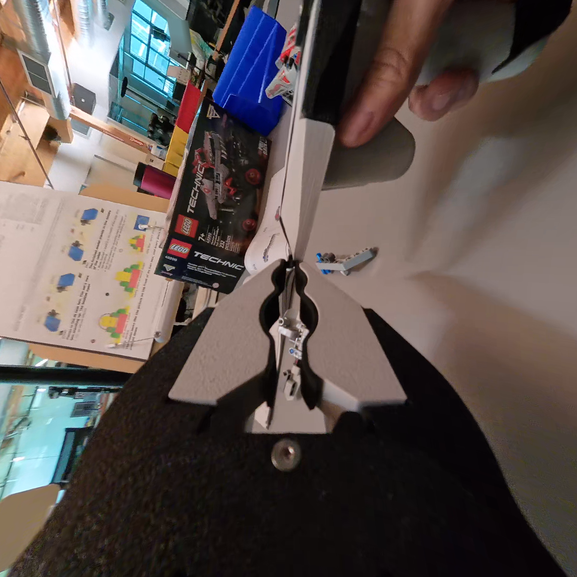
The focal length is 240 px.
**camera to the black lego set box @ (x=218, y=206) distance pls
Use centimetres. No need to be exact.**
Approx. 41 cm

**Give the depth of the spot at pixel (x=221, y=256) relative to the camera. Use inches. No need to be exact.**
Approx. 16 in

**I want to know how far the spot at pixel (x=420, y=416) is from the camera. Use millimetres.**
Approx. 61 mm

